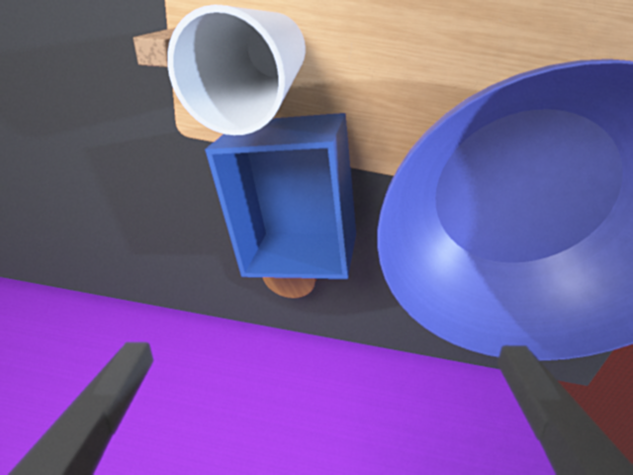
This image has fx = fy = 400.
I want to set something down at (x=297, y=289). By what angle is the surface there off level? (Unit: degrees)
0 degrees
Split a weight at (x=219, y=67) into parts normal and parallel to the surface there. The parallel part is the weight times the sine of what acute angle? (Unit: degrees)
84 degrees
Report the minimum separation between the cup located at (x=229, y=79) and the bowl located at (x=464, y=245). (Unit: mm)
84 millimeters
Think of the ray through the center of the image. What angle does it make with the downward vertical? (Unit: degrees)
35 degrees
